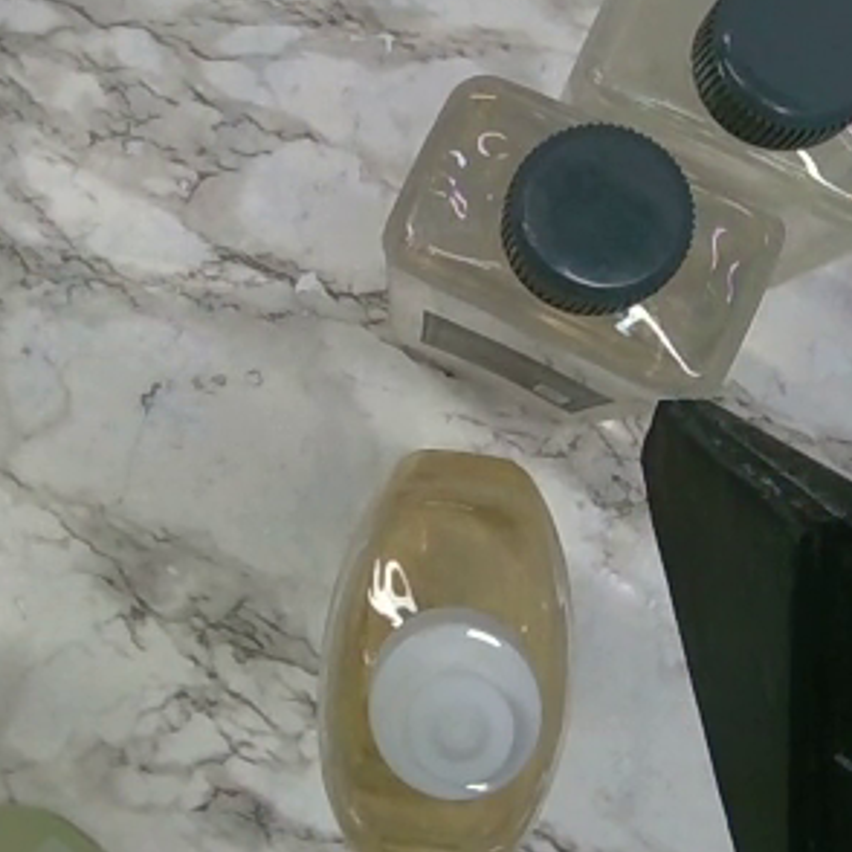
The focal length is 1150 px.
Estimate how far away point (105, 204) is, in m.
0.400
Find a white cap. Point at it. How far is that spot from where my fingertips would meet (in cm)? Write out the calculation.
Where the fingertips would meet: pixel (309, 418), depth ~ 14.9 cm
White cap: pixel (456, 699), depth ~ 19.3 cm
Ahead = object depth - fingertip depth = 19.3 - 14.9 = 4.4 cm
Right of the fingertips ~ 2.3 cm
Down from the fingertips ~ 5.3 cm
Straight-line distance = sqrt(ahead**2 + right**2 + down**2) = sqrt(4.4**2 + 2.3**2 + 5.3**2) = 7.3 cm
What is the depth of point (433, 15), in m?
0.407
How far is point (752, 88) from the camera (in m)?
0.216
